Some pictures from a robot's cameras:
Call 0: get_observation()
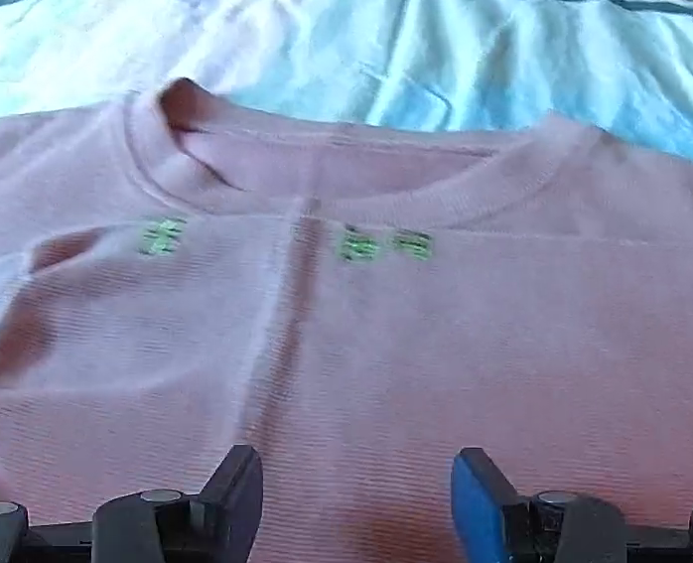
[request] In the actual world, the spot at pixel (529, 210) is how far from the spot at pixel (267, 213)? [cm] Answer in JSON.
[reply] {"value_cm": 9.3}
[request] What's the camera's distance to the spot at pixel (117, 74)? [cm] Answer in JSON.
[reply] {"value_cm": 36.7}
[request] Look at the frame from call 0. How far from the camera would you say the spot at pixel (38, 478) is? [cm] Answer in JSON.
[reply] {"value_cm": 17.9}
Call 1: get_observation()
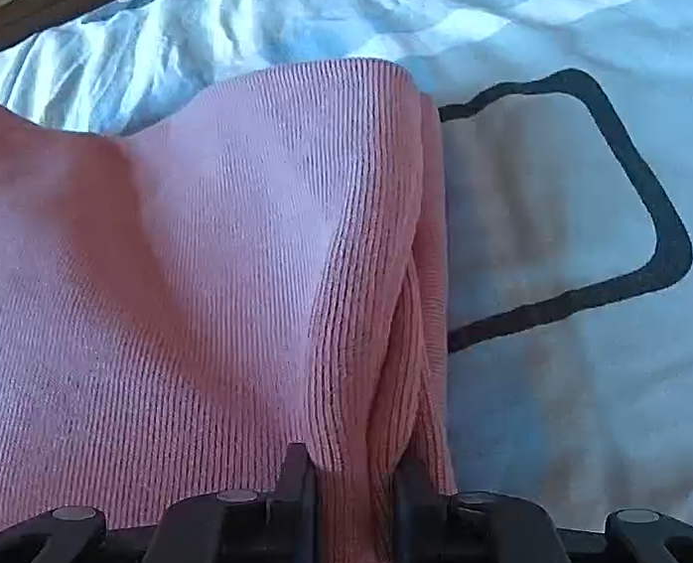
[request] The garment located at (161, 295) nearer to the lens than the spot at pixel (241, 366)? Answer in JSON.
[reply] {"value": false}
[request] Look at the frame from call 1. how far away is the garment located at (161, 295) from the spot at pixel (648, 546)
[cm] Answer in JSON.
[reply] {"value_cm": 13.7}
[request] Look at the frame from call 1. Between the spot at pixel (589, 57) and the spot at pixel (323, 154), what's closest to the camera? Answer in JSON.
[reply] {"value": "spot at pixel (323, 154)"}
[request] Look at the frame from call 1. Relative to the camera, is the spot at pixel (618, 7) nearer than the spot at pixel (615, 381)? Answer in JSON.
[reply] {"value": false}
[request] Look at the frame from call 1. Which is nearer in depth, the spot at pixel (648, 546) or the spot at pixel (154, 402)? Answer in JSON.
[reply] {"value": "spot at pixel (648, 546)"}
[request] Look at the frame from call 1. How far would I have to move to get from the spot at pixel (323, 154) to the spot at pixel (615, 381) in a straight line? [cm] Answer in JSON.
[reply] {"value_cm": 9.4}
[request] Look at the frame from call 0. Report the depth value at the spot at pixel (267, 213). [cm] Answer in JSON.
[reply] {"value_cm": 26.6}
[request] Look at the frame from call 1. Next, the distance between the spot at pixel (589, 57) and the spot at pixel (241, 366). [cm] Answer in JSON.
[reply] {"value_cm": 18.5}
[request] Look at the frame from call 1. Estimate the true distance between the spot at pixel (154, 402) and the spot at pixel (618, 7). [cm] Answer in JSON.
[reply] {"value_cm": 23.9}
